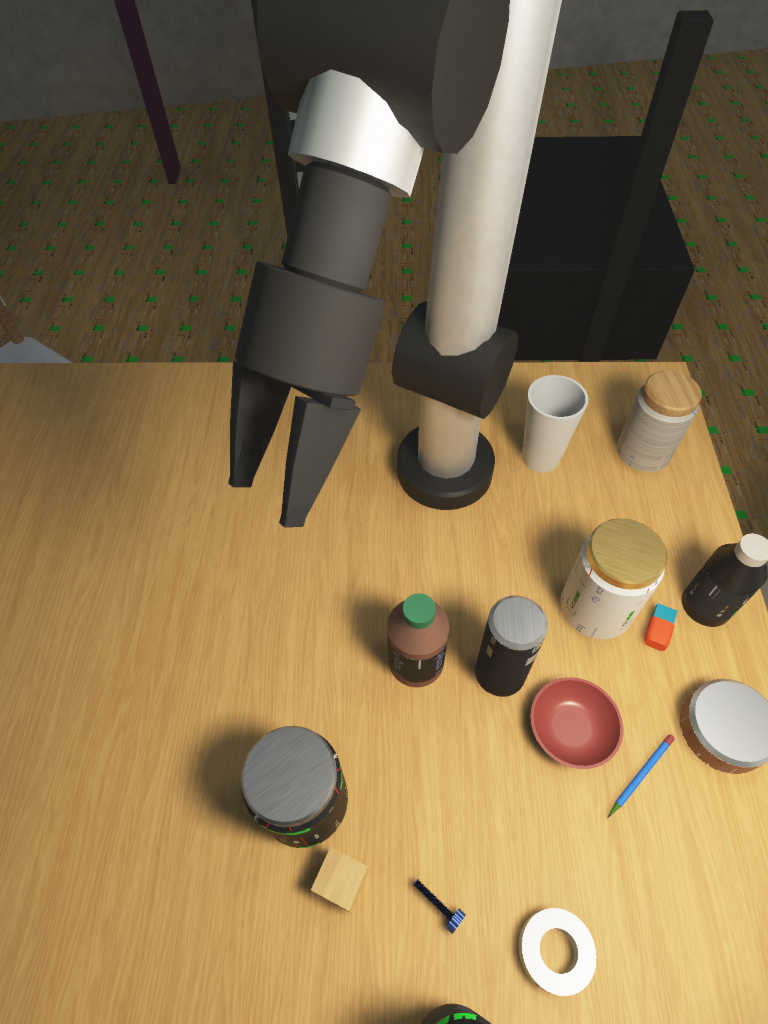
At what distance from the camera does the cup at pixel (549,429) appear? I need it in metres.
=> 0.773
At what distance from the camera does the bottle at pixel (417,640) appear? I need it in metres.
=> 0.620
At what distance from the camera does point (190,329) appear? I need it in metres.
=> 2.393
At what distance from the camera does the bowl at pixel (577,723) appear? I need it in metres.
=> 0.672
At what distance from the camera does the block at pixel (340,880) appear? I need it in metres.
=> 0.571
